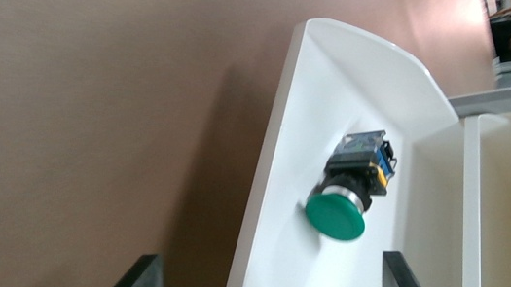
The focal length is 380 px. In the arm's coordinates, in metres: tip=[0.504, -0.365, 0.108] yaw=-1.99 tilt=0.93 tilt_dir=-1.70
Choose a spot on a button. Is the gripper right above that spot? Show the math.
Button: pixel (348, 192)
Spot straight below the gripper: (137, 237)
Gap right in the image ≈ 0.084 m
Gap up in the image ≈ 0.026 m
Image right, in the arm's axes = (cos(yaw), sin(yaw)) = (cos(-1.99), sin(-1.99)) = (-0.407, -0.913)
Image up, in the arm's axes = (-sin(yaw), cos(yaw)) = (0.913, -0.407)
Move = gap right × image right + gap up × image up = 0.084 × (-0.407, -0.913) + 0.026 × (0.913, -0.407) = (-0.010, -0.087) m
Target = tip + move = (0.504, -0.365) + (-0.010, -0.087) = (0.494, -0.452) m
Distance to move = √((-0.010)² + (-0.087)²) = 0.088 m
Lined up (within 0.02 m)? 0.088 ≥ 0.02, so no
